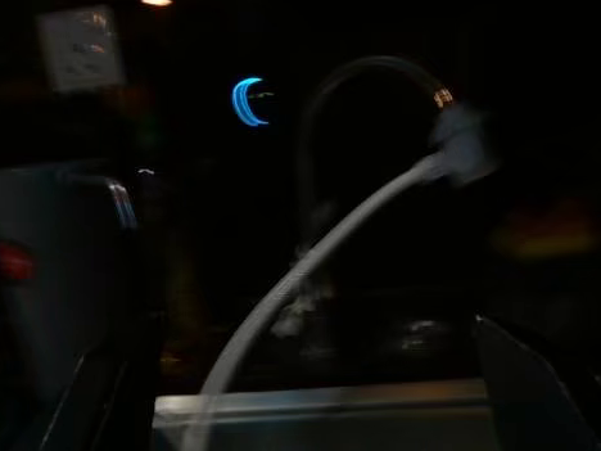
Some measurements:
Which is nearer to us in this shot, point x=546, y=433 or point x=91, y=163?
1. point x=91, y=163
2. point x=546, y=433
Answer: 2
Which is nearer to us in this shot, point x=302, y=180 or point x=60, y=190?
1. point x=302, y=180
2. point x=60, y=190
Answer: 2
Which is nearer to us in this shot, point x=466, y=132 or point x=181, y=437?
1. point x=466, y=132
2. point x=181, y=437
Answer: 1
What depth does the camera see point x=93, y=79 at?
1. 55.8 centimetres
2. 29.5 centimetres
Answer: 1
